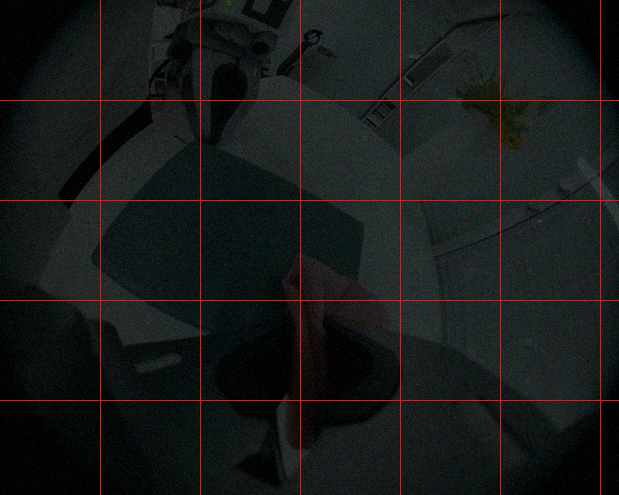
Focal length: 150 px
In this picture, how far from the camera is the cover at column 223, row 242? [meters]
approx. 0.100 m
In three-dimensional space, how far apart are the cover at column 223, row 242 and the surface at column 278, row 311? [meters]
approx. 0.066 m
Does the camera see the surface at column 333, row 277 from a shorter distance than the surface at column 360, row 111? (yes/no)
yes
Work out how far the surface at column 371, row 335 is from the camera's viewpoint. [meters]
approx. 0.067 m
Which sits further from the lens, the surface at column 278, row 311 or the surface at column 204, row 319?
the surface at column 278, row 311
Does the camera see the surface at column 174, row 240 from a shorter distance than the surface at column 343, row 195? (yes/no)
yes
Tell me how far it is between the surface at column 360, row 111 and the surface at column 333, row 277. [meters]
approx. 2.234 m
